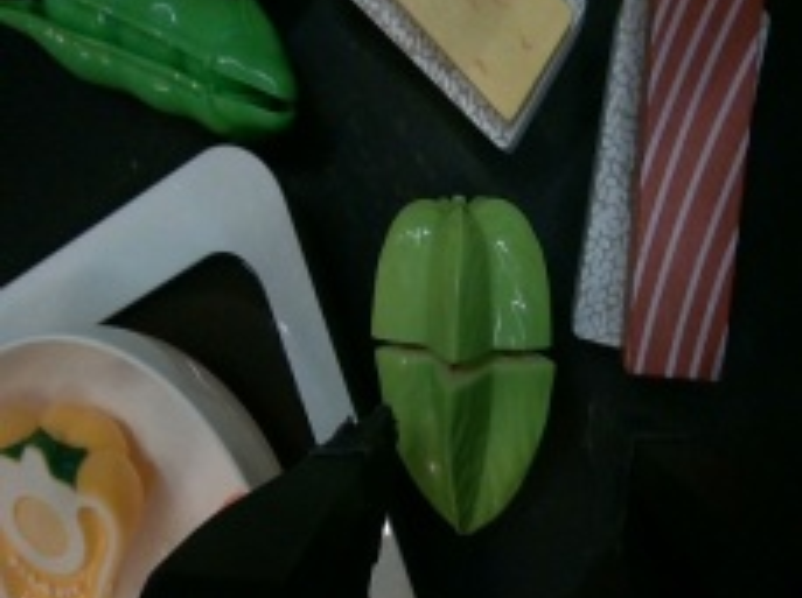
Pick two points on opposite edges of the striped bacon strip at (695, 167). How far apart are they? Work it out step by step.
Physical size: about 2.4 cm
Opposite edges: (641, 163), (742, 172)
Size in the image = sqrt((742 - 641)^2 + (172 - 163)^2) = 101 px
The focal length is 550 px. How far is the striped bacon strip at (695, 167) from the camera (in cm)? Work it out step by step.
Depth = focal length * physical size / size in the image = 550 * 2.4 / 101 = 13.1 cm
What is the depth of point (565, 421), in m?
0.172
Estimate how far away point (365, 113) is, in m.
0.170
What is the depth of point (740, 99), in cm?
13.1
